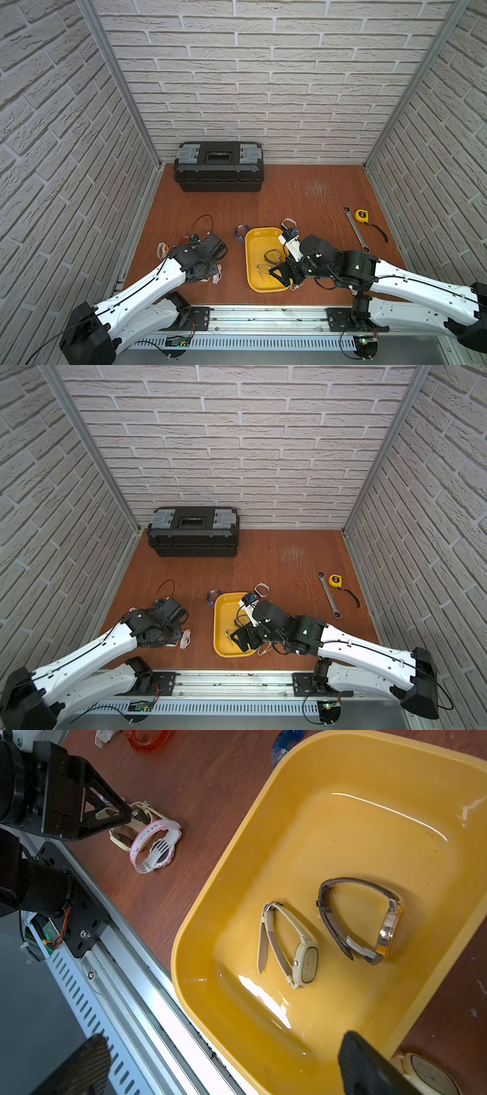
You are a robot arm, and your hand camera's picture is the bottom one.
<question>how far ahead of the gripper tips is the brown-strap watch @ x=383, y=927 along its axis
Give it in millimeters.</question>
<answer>96 mm or so.</answer>
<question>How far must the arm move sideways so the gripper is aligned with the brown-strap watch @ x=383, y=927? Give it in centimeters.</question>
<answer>Roughly 10.9 cm to the right.</answer>
